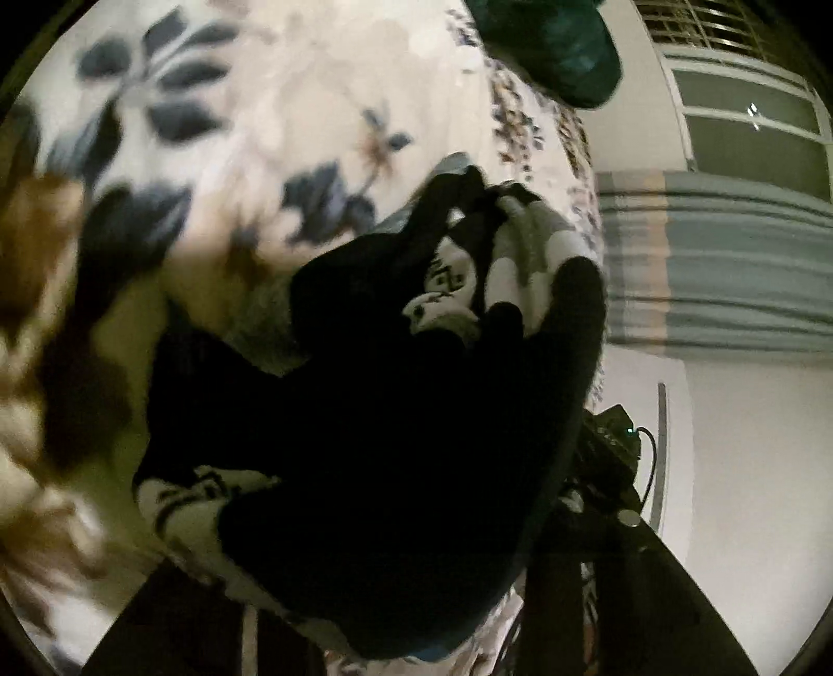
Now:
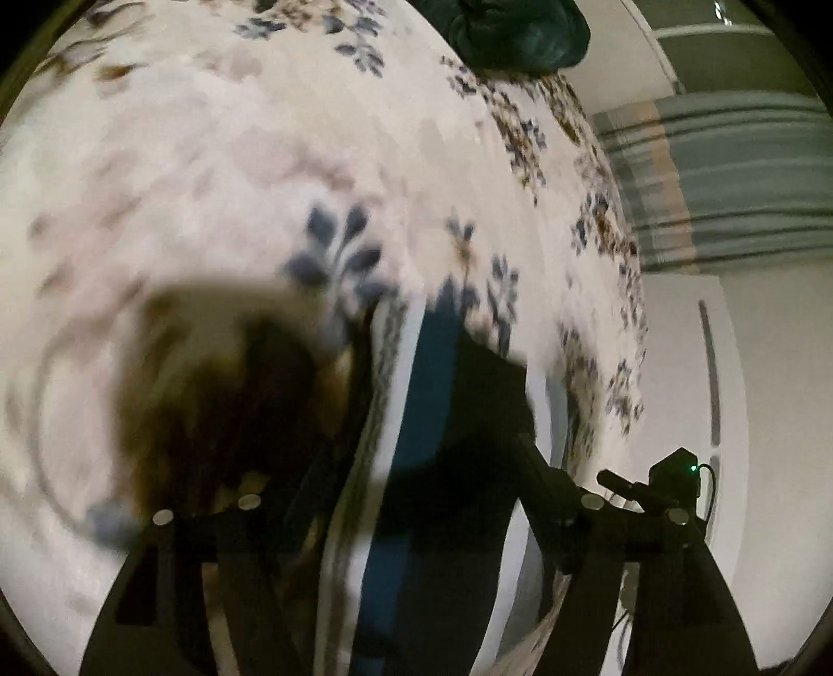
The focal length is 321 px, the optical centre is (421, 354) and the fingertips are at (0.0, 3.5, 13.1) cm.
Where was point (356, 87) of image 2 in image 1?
out of view
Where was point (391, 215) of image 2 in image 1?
[277, 53]
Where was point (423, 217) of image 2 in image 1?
[330, 80]
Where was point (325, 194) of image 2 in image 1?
[197, 5]
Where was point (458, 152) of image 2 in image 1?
[426, 71]
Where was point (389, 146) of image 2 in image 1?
[324, 7]
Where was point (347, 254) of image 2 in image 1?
[175, 63]
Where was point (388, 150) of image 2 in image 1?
[320, 8]
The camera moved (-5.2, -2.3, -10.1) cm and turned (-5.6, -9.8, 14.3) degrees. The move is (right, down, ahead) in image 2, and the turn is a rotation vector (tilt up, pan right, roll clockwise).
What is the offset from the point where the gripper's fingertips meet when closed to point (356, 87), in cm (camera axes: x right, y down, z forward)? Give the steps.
Match in image 1: out of view, so can't triangulate
Estimated depth ≈ 15.0 cm
Right of the camera ≈ -4.2 cm
Down from the camera ≈ -17.3 cm
From the fingertips = (right, down, depth) − fingertips = (-4.2, -17.3, 15.0) − (0.0, 3.5, 13.1) = (-4.2, -20.8, 1.9) cm
Between the fingers? no
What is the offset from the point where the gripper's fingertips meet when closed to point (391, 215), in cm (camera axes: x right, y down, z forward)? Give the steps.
Match in image 1: (277, 53)
Lens distortion: too large to triangulate
Estimated depth ≈ 17.5 cm
Right of the camera ≈ -1.8 cm
Down from the camera ≈ -8.2 cm
From the fingertips = (right, down, depth) − fingertips = (-1.8, -8.2, 17.5) − (0.0, 3.5, 13.1) = (-1.8, -11.7, 4.4) cm
Between the fingers? no
